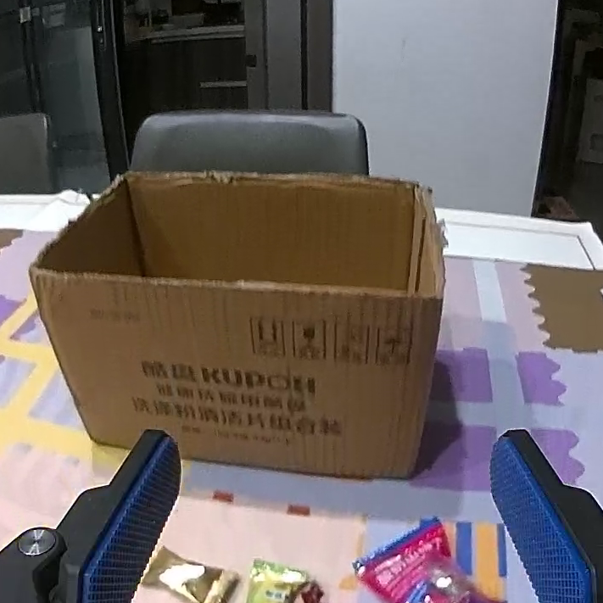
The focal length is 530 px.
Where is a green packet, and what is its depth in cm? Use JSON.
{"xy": [273, 596], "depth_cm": 24.6}
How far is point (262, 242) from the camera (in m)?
0.40
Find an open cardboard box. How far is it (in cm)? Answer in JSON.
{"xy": [243, 354], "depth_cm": 27.4}
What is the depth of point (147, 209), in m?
0.39
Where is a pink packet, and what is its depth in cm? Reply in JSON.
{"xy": [426, 588], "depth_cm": 24.0}
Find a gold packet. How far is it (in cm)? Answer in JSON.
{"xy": [192, 583], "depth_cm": 25.5}
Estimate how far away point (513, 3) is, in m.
1.15
